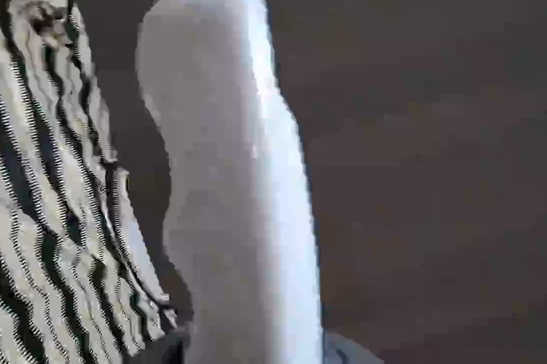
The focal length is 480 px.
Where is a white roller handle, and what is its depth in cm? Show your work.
Position in the image: (239, 239)
Endpoints: (188, 289), (317, 269)
Span in pixels = sqrt((317 - 188)**2 + (289 - 269)**2) = 131 px
Real span ~ 2.3 cm
Depth = focal length * real span / span in pixels = 480 * 2.3 / 131 = 8.4 cm
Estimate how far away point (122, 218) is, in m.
0.457
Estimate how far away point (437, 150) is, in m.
1.100
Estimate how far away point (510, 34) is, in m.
1.056
